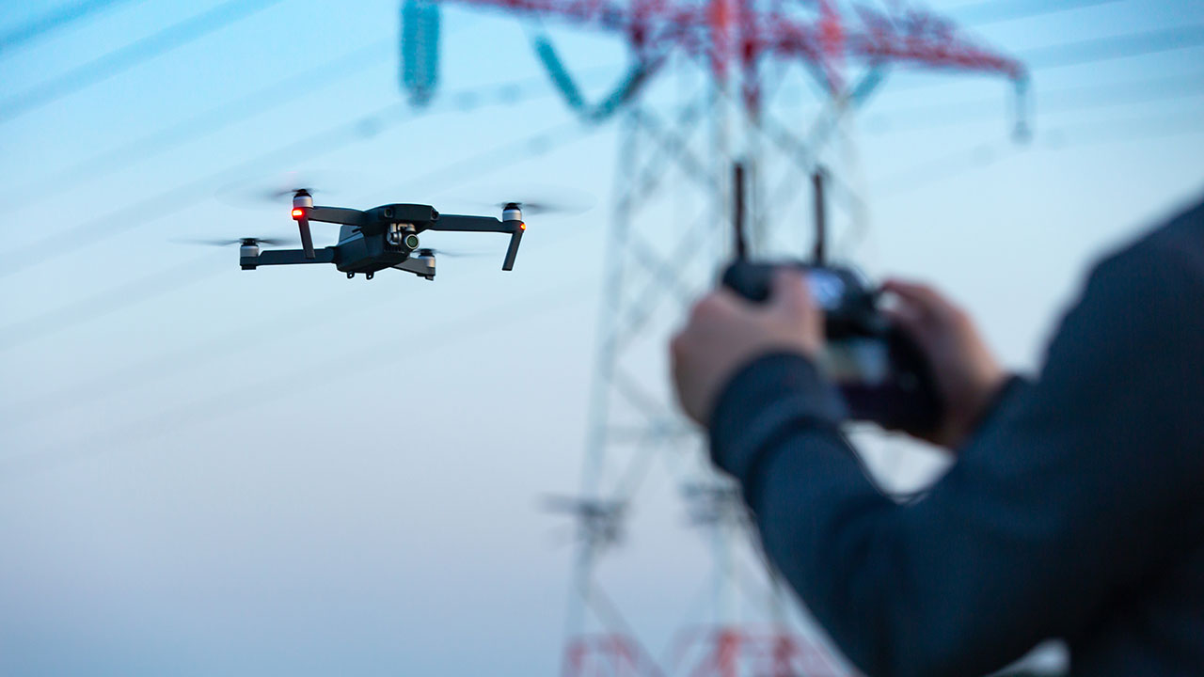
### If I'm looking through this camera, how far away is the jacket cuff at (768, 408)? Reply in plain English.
It's roughly 1.68 m from the lens.

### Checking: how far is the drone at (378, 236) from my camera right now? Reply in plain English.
Roughly 1.99 m.

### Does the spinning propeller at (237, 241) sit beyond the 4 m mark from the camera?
nope

